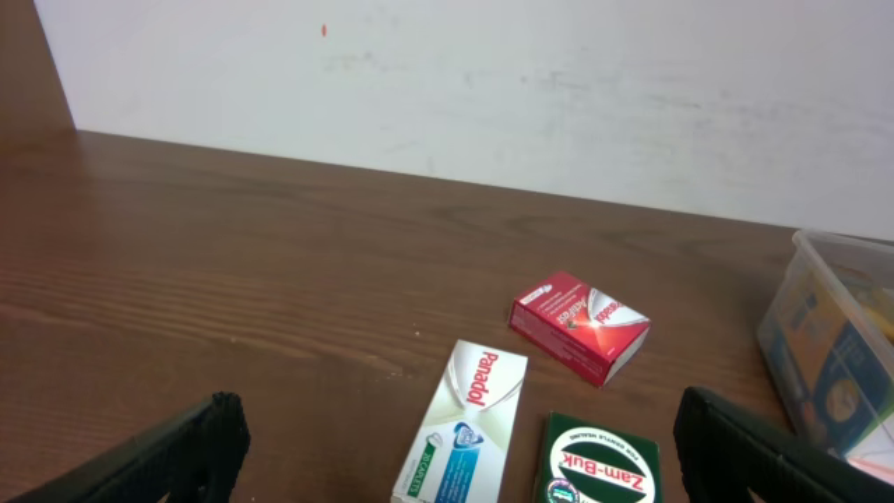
If the container @ (827, 326) were picked up and set down at the small dark green cardboard box @ (597, 460), which way would it have moved across the image: left or right?
Left
If the robot picked up the white Panadol box @ (451, 474), which horizontal direction would it need to carry it to reach the small dark green cardboard box @ (597, 460)?
Right
Horizontal direction for moving the container @ (827, 326) to the red Panadol box @ (573, 320)? (left/right)
Left
Does the red Panadol box @ (573, 320) exceed the width that fits between gripper fingers opened to 200 mm? Answer yes or no.
No
